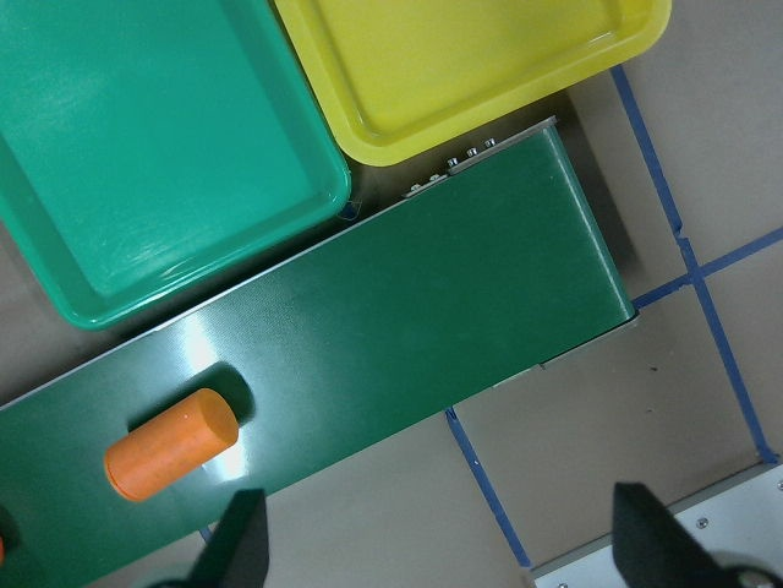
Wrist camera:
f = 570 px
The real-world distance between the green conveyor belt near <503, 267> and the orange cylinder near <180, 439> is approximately 0.254 metres.
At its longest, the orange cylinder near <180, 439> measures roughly 0.096 metres.
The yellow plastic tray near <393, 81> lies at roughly 0.438 metres from the camera.
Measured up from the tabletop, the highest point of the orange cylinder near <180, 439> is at 0.094 metres.
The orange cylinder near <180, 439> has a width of 0.045 metres.
